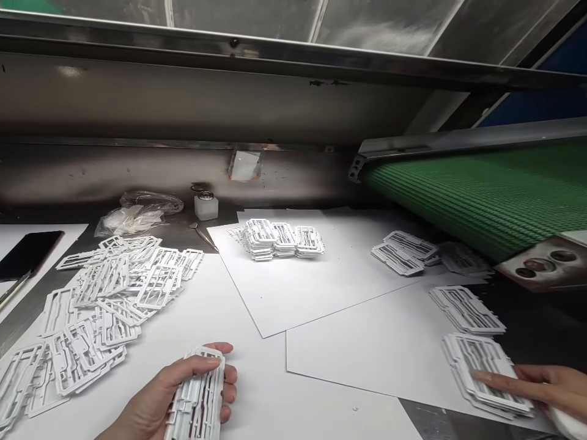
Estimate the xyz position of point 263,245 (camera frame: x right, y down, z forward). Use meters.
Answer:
(-0.061, 0.068, 0.393)

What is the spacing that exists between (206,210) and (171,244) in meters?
0.145

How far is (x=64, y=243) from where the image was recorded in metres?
0.290

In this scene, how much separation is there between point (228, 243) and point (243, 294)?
15.3cm

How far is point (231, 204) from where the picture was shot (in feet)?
1.822

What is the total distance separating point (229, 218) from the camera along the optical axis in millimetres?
517

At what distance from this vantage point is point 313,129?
1.796 feet

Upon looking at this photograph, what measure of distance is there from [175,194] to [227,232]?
19.8 cm

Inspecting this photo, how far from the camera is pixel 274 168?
508 millimetres

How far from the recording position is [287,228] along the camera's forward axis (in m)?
0.457

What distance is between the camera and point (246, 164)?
415 millimetres

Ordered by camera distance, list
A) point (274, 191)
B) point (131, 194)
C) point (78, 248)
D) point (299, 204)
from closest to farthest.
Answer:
point (78, 248)
point (131, 194)
point (274, 191)
point (299, 204)

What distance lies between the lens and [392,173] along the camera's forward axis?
43.6 cm

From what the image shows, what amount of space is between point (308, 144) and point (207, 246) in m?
0.448

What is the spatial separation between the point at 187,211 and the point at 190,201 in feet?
0.125

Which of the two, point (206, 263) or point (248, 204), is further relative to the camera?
point (248, 204)

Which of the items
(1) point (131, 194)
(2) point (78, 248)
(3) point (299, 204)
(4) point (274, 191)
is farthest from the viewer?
(3) point (299, 204)

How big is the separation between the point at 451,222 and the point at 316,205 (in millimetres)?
353

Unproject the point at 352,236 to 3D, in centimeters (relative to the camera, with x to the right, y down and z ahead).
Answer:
(14.5, 5.6, 58.0)

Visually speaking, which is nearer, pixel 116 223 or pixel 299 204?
pixel 116 223

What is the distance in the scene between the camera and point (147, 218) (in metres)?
0.381

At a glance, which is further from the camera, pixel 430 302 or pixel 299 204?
pixel 299 204

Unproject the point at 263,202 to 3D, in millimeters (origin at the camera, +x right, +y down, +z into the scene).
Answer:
(-89, -70, 582)
